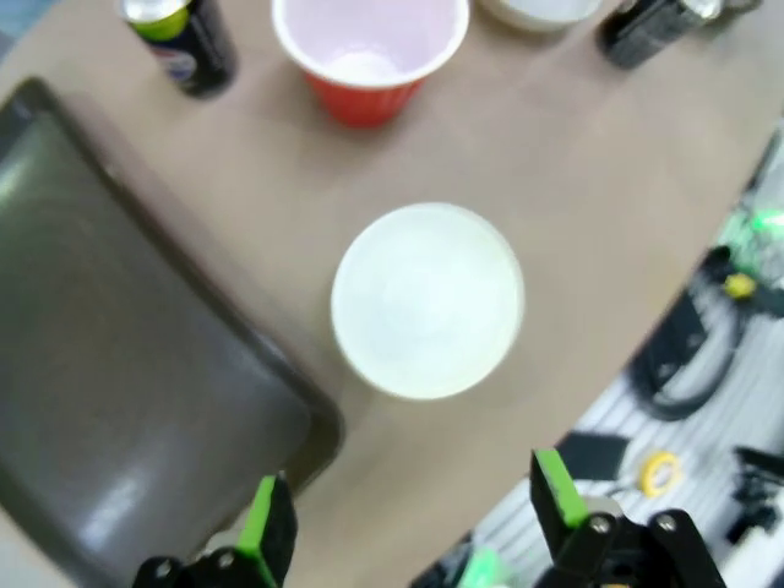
In this image, is the white round bowl located at 429,293 narrower than 20 cm? True or false? true
